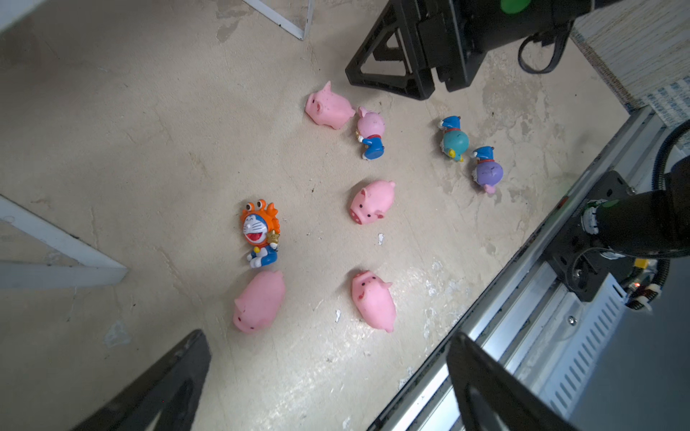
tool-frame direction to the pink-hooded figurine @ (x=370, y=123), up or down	up
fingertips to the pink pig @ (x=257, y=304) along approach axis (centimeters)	7.1
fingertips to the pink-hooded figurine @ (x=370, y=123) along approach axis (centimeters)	20.0
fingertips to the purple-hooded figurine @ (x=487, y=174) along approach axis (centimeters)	19.3
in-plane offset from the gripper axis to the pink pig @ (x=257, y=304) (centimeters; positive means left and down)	(5.4, 5.4)
